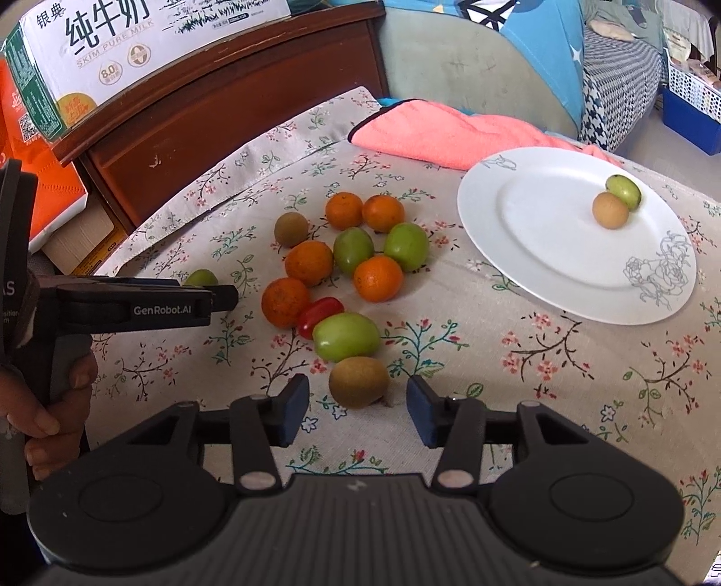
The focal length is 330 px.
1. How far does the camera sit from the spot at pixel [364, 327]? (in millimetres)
177 millimetres
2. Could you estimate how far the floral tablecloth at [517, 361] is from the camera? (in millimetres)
165 millimetres
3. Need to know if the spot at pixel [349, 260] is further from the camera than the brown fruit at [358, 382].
yes
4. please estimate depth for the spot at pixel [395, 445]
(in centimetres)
15.4 centimetres
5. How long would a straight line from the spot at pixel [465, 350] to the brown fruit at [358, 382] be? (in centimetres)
6.6 centimetres
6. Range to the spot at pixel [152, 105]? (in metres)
0.277 metres
